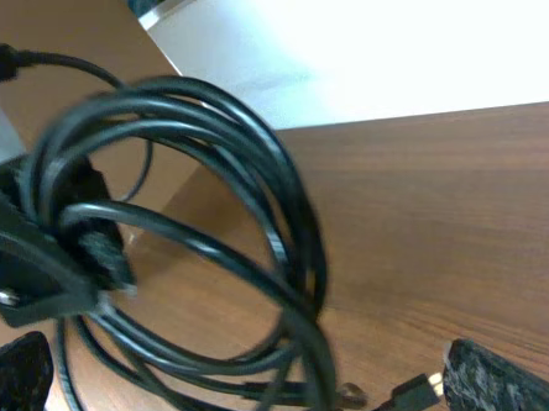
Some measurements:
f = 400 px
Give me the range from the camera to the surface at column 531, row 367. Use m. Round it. Roughly 0.39m from the viewpoint.
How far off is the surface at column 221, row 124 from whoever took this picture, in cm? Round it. I'd say 12cm.
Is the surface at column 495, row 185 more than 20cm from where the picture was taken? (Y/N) Y
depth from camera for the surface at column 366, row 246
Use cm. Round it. Estimated at 61cm.
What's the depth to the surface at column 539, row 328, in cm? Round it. The camera is 41cm from the surface at column 539, row 328.
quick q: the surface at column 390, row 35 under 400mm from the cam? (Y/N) N
